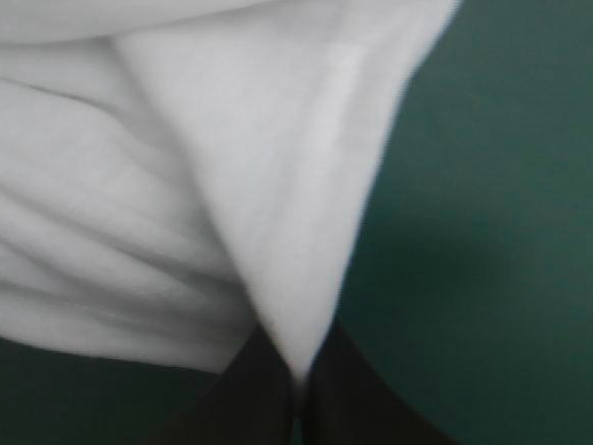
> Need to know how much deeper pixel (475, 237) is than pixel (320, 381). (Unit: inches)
Approximately 1.9in
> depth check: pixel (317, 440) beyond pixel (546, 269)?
No
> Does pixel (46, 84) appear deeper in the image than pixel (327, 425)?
Yes
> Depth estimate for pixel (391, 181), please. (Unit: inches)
Approximately 5.0in
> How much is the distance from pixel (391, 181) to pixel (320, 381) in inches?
Approximately 2.4in
